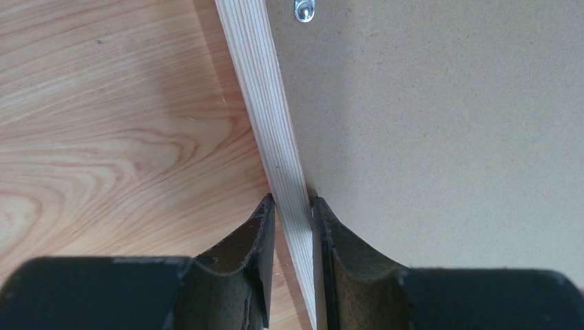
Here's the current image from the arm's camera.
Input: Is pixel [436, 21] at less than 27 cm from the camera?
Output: yes
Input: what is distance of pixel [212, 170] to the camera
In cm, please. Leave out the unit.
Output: 14.0
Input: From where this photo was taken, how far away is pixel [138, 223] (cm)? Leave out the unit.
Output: 14.3
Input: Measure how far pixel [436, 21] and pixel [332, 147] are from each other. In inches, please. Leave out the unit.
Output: 2.8
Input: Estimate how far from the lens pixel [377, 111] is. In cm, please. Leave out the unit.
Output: 14.1
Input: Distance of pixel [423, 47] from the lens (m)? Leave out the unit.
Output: 0.131
